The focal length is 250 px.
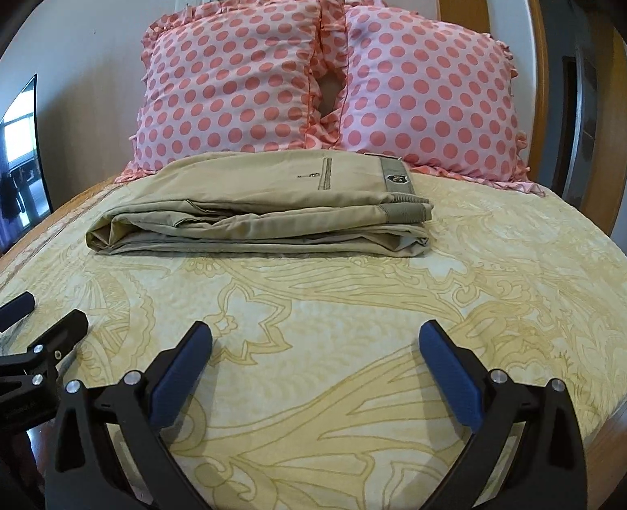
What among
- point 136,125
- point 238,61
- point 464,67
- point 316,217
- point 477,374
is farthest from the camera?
point 136,125

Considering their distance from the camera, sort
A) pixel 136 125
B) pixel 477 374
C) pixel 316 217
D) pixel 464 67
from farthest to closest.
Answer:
pixel 136 125, pixel 464 67, pixel 316 217, pixel 477 374

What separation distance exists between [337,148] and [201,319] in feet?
1.34

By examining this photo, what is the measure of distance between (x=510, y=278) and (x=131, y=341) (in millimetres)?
244

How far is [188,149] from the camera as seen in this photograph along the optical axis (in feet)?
1.38

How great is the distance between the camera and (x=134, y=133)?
0.52m

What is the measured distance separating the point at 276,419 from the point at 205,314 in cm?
7.2

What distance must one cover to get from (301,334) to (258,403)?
41 mm

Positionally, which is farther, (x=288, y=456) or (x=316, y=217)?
(x=316, y=217)

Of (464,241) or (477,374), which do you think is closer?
(477,374)

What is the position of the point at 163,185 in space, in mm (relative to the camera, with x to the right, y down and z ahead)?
(-183, -85, 256)

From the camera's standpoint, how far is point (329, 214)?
6.60 inches

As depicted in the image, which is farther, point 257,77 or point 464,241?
point 257,77

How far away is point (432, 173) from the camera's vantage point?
0.38m

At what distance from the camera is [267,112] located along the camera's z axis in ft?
1.31

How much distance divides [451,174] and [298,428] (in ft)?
1.46

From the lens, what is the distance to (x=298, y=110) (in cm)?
41.3

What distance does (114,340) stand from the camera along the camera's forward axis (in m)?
0.10

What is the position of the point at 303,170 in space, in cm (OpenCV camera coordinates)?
(-1.1, -9.9, 28.2)

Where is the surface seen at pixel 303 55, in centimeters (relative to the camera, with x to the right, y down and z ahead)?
(-2.2, -39.0, 37.3)

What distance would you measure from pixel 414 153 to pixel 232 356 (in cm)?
41.7

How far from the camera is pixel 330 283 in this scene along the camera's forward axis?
5.87 inches

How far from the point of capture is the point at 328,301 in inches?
5.35
